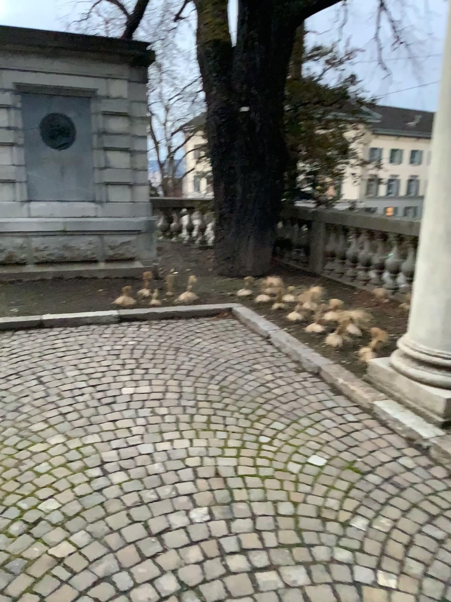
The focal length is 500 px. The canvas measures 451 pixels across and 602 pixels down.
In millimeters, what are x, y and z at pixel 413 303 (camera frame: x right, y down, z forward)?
(1234, 59, 3244)

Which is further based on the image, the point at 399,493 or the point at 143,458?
the point at 143,458

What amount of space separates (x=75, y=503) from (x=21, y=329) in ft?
8.92

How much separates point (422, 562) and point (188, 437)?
1344 millimetres

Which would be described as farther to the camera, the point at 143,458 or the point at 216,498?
the point at 143,458

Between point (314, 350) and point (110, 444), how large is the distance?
203 centimetres

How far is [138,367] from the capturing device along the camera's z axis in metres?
3.84

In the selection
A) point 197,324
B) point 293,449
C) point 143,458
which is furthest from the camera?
point 197,324

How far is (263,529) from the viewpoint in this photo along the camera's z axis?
2141 mm

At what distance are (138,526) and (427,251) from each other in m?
2.33

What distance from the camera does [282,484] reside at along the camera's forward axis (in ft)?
8.08

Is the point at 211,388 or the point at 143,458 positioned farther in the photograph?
the point at 211,388

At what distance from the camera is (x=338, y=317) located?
4.46 metres

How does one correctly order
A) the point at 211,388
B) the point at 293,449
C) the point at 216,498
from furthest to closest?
1. the point at 211,388
2. the point at 293,449
3. the point at 216,498

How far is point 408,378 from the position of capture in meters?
3.24

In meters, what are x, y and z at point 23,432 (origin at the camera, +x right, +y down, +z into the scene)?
(-1.15, 0.79, 2.83)

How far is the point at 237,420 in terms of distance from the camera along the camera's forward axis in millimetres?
3088

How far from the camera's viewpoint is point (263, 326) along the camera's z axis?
4742 mm

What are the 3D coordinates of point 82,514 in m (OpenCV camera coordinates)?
(-0.62, 0.96, 2.17)

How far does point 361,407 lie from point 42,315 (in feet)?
10.5

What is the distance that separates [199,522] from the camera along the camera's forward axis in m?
2.17

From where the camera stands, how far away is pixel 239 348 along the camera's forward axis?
4.34 metres

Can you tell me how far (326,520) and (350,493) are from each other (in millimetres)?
253
